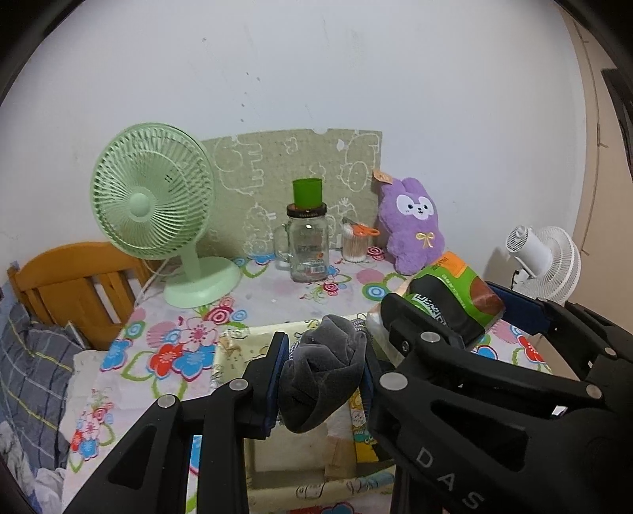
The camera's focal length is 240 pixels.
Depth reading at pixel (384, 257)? It's roughly 53.6 cm from the lens.
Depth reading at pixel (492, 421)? Roughly 3.7 cm.
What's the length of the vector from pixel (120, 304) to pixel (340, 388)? The distance is about 74.4 cm.
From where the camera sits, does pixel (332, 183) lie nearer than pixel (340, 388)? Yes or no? no
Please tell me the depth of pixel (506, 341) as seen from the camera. 29.4 cm from the camera.
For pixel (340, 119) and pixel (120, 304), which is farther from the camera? I'd go with pixel (120, 304).
